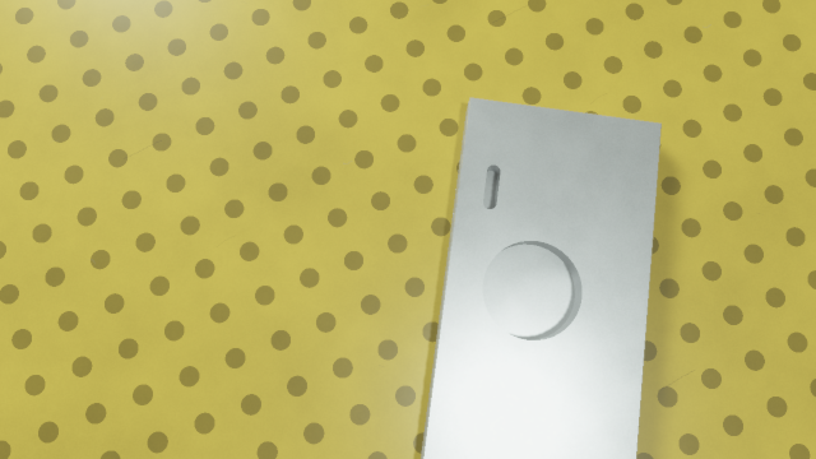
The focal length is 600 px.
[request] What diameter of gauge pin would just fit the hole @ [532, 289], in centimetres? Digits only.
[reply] 4.3
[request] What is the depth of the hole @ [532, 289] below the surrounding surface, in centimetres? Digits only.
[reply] 1.2
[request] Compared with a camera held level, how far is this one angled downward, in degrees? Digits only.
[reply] 81
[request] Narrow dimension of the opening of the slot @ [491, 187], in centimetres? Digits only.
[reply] 0.6
